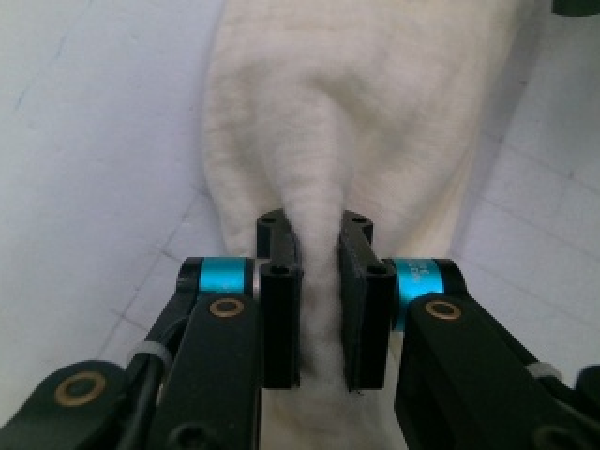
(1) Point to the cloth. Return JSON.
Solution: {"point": [344, 104]}
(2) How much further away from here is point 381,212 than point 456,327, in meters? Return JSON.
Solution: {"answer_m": 0.030}
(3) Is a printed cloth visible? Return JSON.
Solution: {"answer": false}
